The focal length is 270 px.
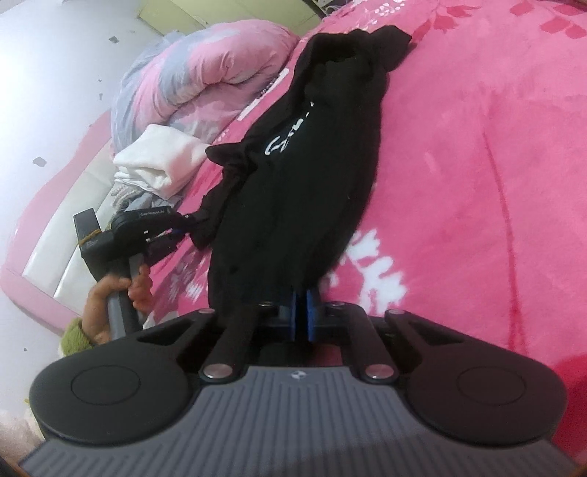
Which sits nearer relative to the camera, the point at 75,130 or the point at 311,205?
the point at 311,205

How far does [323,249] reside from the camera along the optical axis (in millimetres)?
167

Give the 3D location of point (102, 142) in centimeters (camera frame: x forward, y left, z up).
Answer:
(125.0, 114.5, 50.5)

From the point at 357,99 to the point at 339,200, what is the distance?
12.3 centimetres

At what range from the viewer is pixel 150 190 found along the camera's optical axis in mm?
668

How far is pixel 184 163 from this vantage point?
0.689 metres

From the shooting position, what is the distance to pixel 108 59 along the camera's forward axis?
54.13 inches

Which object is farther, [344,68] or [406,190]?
[344,68]

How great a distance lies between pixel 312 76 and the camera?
356 mm

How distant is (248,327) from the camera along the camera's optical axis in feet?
0.260

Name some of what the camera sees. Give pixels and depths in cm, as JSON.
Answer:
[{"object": "rolled pink-and-grey duvet", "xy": [206, 73], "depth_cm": 66.9}, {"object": "folded white cloth", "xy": [161, 161], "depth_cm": 63.5}, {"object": "pink bedspread", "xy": [477, 147], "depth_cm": 13.8}, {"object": "bright pink blanket", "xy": [477, 165], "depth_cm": 13.2}, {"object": "black garment", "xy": [312, 176], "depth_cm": 21.9}]

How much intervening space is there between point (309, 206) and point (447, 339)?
14.0 cm

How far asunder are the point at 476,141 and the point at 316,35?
312 millimetres

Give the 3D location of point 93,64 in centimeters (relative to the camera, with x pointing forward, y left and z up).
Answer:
(127.8, 146.6, 117.7)

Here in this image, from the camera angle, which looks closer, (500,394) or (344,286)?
(500,394)

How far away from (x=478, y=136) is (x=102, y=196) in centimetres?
150.2

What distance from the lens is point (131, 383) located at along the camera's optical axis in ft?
0.152

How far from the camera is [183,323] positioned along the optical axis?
3.07 inches
